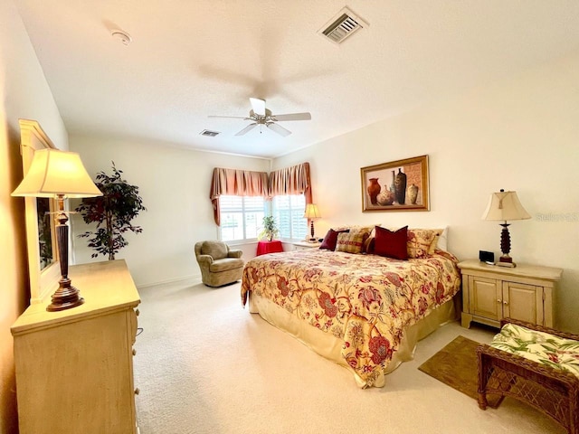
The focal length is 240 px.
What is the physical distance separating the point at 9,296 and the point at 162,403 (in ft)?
3.99

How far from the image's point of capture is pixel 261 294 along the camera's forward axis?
3014mm

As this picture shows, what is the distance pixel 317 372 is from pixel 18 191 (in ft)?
7.52

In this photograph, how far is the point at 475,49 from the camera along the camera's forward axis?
219cm

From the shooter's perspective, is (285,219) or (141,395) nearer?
(141,395)

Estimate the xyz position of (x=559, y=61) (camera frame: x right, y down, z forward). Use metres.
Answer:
(2.69, -1.55, 2.42)

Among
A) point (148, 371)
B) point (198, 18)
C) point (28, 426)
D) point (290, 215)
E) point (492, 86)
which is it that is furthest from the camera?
point (290, 215)

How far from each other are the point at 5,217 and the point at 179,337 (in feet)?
6.69

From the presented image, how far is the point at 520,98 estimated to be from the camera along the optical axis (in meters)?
2.65

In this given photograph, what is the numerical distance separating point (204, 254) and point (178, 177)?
1.70 metres

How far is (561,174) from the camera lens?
96.3 inches

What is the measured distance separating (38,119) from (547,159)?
15.8 ft

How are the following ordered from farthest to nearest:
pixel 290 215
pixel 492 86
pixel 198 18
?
pixel 290 215 > pixel 492 86 > pixel 198 18

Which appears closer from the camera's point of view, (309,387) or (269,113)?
(309,387)

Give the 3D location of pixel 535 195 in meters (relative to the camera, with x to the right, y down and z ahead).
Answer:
(2.64, -0.23, 2.60)

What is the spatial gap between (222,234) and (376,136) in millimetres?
3812

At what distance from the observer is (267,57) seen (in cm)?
221

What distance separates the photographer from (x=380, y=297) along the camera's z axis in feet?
6.41

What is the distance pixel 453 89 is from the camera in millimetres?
2936

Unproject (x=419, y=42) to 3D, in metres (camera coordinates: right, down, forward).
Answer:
(1.12, -1.50, 2.08)

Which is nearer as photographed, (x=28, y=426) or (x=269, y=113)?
(x=28, y=426)

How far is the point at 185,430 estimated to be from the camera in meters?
1.54

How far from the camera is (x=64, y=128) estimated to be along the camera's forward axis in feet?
11.8
